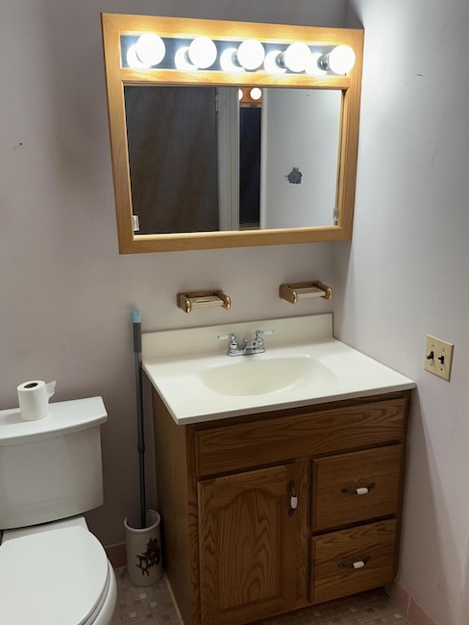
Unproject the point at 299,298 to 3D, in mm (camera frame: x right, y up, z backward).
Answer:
(243, 50, -2126)

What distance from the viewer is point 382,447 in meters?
1.81

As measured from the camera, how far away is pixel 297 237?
1999 millimetres

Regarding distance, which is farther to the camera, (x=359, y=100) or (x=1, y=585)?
(x=359, y=100)

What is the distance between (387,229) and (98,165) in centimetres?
96

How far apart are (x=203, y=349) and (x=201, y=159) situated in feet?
2.22

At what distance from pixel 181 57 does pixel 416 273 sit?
0.96 meters

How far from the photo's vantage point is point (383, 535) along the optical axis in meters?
1.88

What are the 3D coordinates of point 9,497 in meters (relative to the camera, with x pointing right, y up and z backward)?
(-0.71, -0.58, -1.72)

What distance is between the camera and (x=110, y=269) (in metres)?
1.94

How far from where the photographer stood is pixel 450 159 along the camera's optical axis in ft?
5.11

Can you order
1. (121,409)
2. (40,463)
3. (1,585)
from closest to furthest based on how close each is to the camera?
(1,585)
(40,463)
(121,409)

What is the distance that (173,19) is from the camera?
67.0 inches

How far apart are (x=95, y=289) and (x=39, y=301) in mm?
188

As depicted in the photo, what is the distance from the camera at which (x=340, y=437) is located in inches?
68.6

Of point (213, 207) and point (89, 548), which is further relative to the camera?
point (213, 207)

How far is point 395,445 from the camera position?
1818 millimetres

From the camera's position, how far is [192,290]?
2.06 m

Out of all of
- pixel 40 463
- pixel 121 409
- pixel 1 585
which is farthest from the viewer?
pixel 121 409

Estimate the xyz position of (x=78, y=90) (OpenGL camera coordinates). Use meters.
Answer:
(-0.48, 0.68, -1.78)

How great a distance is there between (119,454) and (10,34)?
143 centimetres

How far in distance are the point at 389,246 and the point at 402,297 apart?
174 mm

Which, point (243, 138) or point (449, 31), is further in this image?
point (243, 138)
